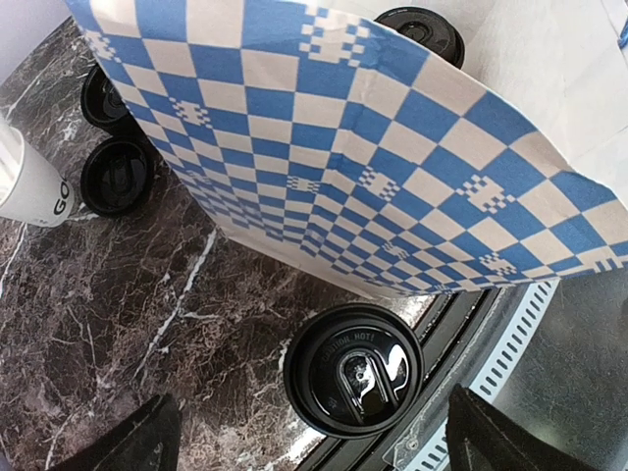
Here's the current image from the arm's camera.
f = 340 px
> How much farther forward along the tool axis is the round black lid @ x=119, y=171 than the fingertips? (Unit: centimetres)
Something like 26.1 cm.
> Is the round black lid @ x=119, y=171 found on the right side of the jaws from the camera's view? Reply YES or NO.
NO.
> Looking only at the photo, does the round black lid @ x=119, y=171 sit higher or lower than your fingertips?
The round black lid @ x=119, y=171 is higher in the photo.
